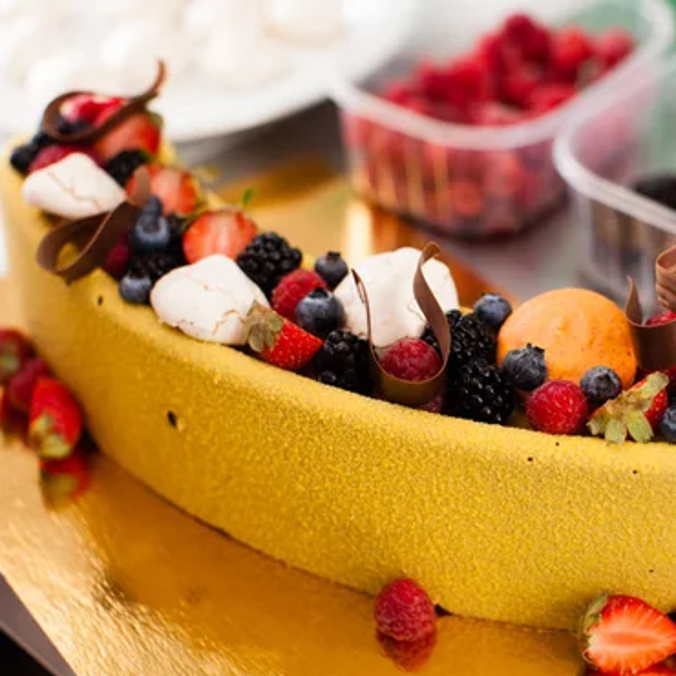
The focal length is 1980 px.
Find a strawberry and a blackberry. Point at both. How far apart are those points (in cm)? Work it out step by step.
Strawberry: pixel (625, 634), depth ≈ 64.8 cm
Blackberry: pixel (466, 340), depth ≈ 64.7 cm
Gap across the image ≈ 11.0 cm
Depth gap = 64.8 - 64.7 = 0.1 cm
Straight-line distance = √(gap across the image² + depth gap²) = √(11.0² + 0.1²) = 11.0 cm
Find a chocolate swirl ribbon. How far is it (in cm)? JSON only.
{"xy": [437, 327], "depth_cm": 63.4}
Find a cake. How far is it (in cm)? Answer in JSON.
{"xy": [349, 441], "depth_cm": 64.5}
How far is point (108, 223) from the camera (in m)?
0.690
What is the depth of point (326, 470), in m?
0.658
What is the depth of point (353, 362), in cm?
65.2
